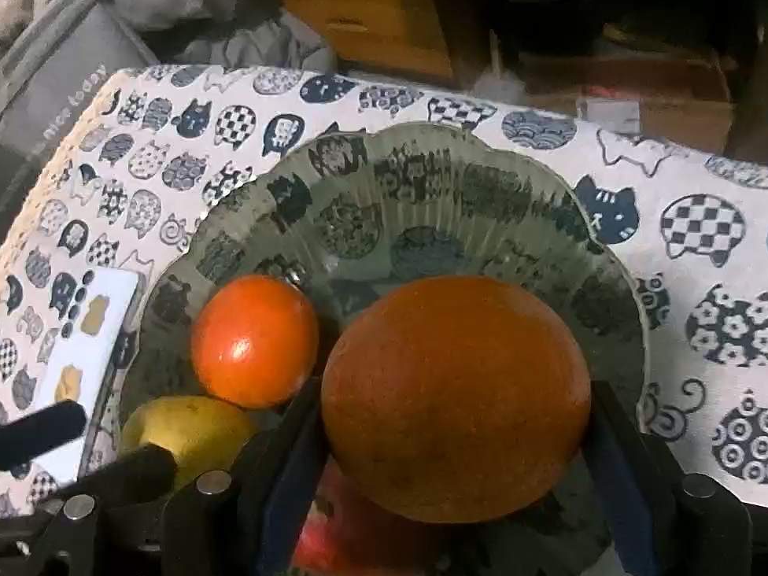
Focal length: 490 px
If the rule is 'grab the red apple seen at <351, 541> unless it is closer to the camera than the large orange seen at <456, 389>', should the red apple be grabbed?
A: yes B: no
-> A
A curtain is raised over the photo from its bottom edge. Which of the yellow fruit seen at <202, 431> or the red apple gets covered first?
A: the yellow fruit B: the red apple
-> B
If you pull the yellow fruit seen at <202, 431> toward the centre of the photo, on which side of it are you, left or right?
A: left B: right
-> B
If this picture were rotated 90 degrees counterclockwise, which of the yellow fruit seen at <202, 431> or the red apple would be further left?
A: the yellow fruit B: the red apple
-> A
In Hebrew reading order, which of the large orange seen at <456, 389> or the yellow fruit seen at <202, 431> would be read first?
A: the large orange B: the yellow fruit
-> A
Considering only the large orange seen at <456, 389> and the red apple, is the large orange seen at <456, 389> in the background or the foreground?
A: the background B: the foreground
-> B
